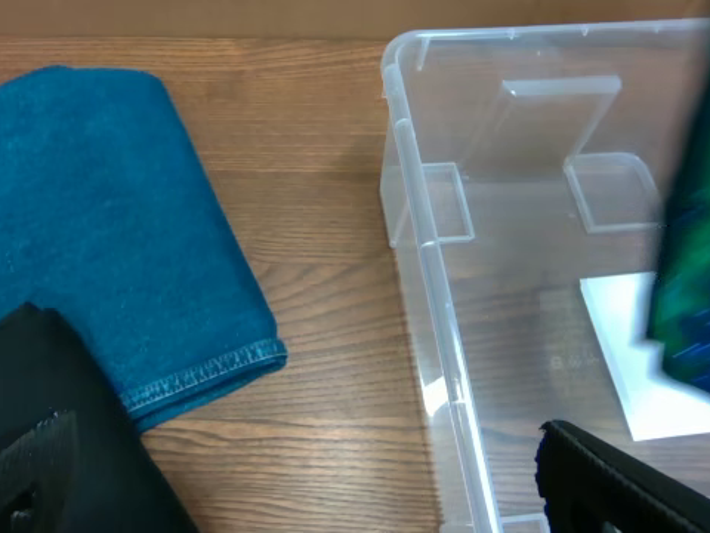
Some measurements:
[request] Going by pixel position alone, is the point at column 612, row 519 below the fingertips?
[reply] Yes.
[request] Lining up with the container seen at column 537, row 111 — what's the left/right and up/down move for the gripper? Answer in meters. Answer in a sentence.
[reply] Move 0.175 m to the right and 0.019 m up to align with the container.
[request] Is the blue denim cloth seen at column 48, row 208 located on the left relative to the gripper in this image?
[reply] yes
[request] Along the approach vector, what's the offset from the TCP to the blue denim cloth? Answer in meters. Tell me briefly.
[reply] 0.258 m ahead.
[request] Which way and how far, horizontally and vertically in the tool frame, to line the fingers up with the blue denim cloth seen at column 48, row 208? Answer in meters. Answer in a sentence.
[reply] To line the gripper up with the blue denim cloth seen at column 48, row 208 in its own frame, it should move 0.186 m to the left and 0.041 m down.
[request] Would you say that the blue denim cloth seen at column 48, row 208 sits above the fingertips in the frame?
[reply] Yes.
